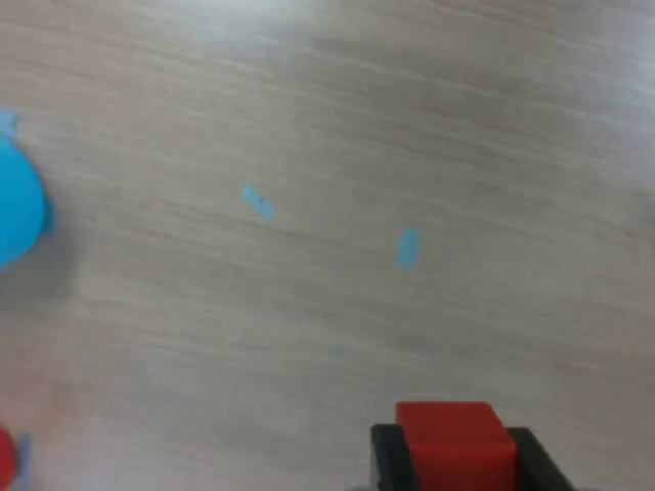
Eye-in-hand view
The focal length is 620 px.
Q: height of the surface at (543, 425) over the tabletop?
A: 0.000 m
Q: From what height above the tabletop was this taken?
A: 0.354 m
